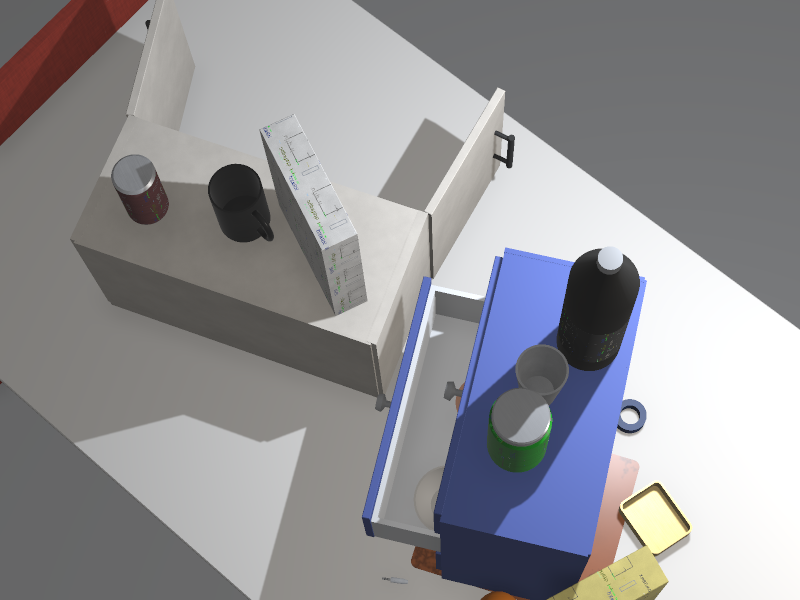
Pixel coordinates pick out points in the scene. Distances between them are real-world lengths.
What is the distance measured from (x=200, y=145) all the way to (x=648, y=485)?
2.943ft

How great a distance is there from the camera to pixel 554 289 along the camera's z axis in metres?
2.136

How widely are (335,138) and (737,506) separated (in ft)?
3.081

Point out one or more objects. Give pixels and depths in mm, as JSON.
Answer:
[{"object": "jar", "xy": [518, 430], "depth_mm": 1919}, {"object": "tray", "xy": [655, 518], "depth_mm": 2465}]

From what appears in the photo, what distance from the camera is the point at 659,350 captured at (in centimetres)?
256.6

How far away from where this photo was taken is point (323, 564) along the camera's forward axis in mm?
2461

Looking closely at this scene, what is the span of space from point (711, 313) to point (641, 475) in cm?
30.9

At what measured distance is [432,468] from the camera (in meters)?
2.348

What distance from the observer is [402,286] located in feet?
7.707

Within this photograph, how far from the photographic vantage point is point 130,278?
7.970 feet

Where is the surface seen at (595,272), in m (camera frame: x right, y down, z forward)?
(0.235, -0.033, 1.841)

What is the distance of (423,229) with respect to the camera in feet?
7.760

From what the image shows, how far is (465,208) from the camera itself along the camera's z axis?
2.583m

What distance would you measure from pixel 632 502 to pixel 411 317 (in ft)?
1.549

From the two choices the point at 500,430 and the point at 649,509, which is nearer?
the point at 500,430

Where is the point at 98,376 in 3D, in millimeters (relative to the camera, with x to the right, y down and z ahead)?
(-509, 129, 2581)

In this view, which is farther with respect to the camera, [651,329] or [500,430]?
[651,329]

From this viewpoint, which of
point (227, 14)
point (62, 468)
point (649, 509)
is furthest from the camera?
point (62, 468)
